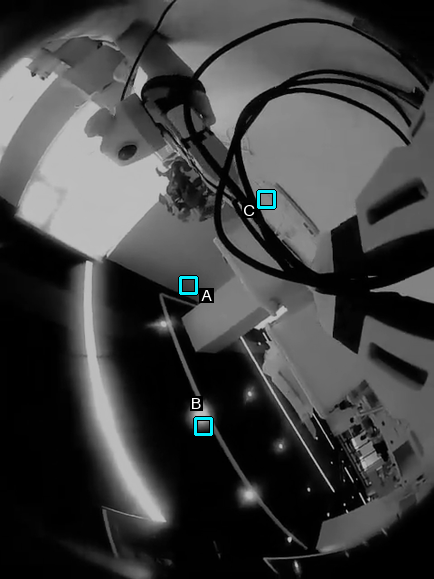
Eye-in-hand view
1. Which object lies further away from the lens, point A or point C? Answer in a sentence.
Of point A and point C, the one farther from the camera is point A.
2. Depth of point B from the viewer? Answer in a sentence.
Point B appears at a camera distance of 2.33 metres.
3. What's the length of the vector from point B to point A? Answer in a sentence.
The actual distance between point B and point A is close to 2.87 metres.
